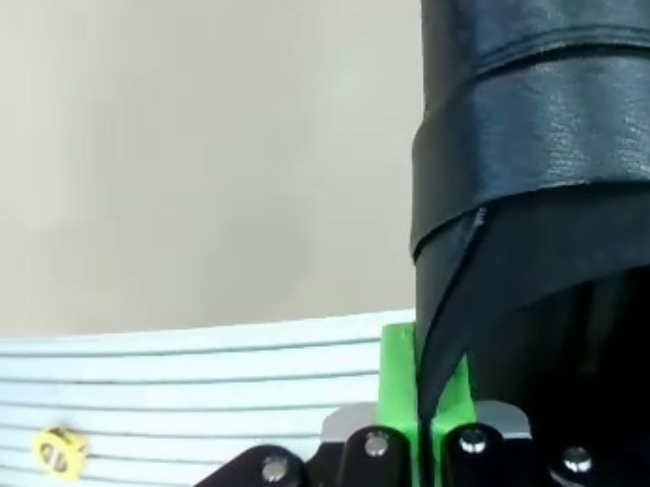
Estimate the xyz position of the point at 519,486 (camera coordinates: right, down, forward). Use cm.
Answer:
(2.9, 3.8, 9.7)

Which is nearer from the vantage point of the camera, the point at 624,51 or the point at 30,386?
the point at 624,51

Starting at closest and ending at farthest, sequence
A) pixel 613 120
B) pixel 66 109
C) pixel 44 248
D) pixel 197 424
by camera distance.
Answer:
pixel 613 120, pixel 66 109, pixel 44 248, pixel 197 424

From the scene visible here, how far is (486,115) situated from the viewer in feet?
0.35

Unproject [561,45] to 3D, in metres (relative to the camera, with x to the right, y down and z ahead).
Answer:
(0.037, -0.031, 0.100)

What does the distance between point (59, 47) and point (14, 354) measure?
1.328 ft

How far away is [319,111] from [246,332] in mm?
274

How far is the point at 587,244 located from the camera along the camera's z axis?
96 mm

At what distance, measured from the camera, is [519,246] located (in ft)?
0.33

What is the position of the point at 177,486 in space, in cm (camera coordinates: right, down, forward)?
(-15.9, 25.4, 67.5)

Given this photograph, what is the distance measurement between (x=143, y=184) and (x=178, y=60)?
0.08 metres

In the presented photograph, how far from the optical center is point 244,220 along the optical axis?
413 millimetres

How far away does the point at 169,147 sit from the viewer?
41.2 cm

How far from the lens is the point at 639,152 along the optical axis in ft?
0.31

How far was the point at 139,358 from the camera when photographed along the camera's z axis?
0.64 metres

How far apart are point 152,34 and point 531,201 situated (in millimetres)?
345

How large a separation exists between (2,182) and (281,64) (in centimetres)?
23.1

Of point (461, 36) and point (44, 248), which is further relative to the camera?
point (44, 248)

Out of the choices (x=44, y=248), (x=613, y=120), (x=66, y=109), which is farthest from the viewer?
(x=44, y=248)

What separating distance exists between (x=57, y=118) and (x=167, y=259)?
0.393 feet

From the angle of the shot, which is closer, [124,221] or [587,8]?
[587,8]

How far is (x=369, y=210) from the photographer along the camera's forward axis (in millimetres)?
392

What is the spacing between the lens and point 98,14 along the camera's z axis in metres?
0.40
